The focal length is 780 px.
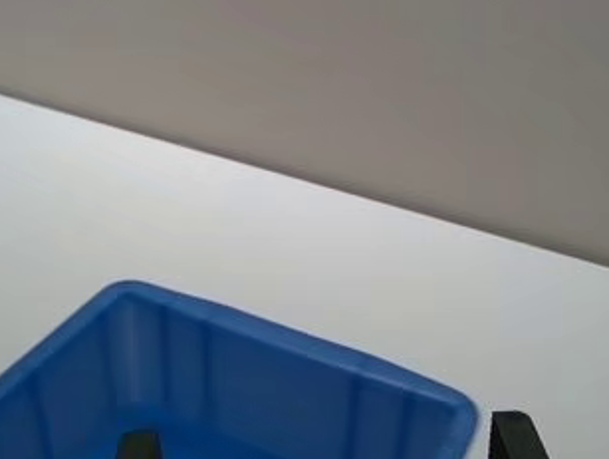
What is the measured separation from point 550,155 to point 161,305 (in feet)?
0.963

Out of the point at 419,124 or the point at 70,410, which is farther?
the point at 419,124

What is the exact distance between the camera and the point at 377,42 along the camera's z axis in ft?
1.767

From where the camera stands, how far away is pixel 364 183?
59.6cm

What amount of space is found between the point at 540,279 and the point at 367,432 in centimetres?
22.4

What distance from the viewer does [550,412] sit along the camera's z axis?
1.353 feet

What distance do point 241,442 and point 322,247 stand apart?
0.609 ft

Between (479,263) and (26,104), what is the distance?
0.426 m

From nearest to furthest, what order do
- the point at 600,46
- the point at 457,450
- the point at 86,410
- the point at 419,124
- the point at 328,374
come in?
the point at 457,450 → the point at 328,374 → the point at 86,410 → the point at 600,46 → the point at 419,124

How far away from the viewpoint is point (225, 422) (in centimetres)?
37.5

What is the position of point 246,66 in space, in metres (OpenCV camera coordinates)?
(-0.044, -0.123, 0.595)

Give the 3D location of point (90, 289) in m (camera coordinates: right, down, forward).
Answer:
(-0.131, 0.037, 0.479)

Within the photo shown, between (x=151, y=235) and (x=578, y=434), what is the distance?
296 millimetres

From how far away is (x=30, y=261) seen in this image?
1.642ft

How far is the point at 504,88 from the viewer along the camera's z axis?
0.514 meters

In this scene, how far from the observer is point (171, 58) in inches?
24.52

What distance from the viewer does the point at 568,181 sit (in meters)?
0.524

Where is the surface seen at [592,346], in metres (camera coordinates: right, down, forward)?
(0.169, 0.069, 0.458)

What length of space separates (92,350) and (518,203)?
0.322 meters

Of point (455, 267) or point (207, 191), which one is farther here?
point (207, 191)

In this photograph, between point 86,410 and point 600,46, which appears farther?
point 600,46

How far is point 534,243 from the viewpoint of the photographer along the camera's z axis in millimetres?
554

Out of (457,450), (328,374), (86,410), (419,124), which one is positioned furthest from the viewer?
(419,124)
